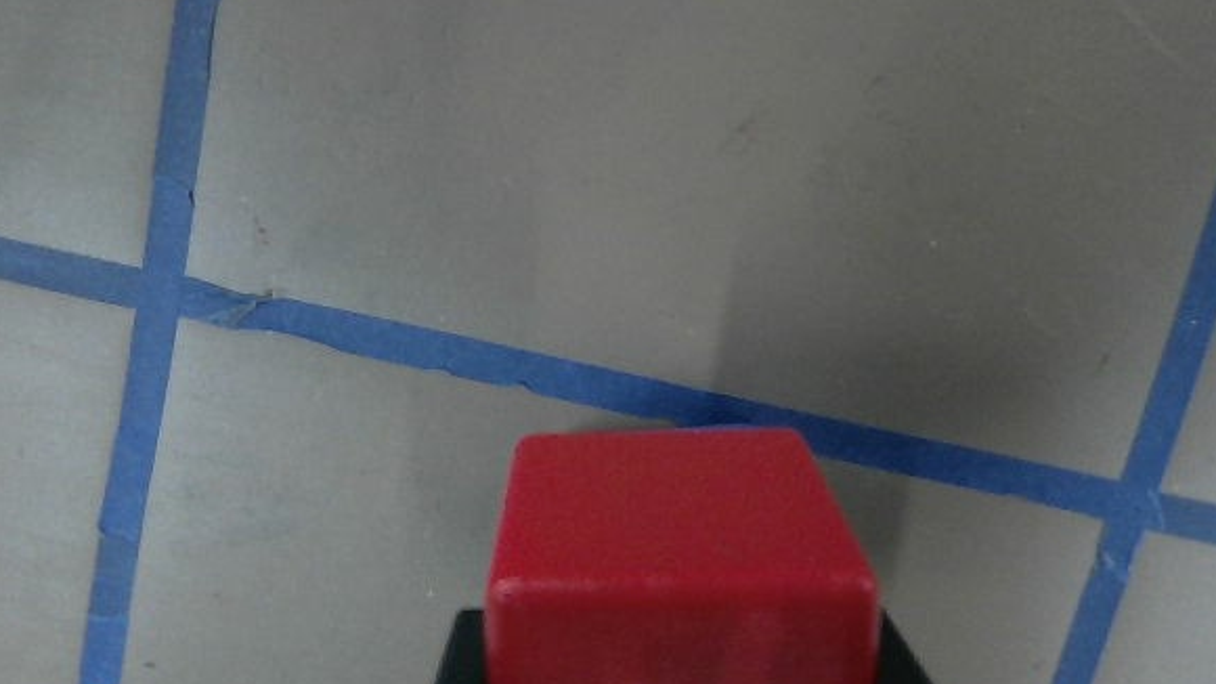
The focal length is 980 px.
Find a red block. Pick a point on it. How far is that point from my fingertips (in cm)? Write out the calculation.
Where the fingertips would meet: at (667, 659), depth ~ 16.0 cm
Red block: at (682, 613), depth ~ 12.3 cm
Forward = object depth - fingertip depth = 12.3 - 16.0 = -3.7 cm
Right of the fingertips ~ -0.1 cm
Down from the fingertips ~ -1.9 cm
Distance = sqrt(forward**2 + right**2 + down**2) = sqrt((-3.7)**2 + (-0.1)**2 + (-1.9)**2) = 4.2 cm
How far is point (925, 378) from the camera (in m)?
0.229
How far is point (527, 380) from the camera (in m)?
0.230
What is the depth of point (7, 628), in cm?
24.2
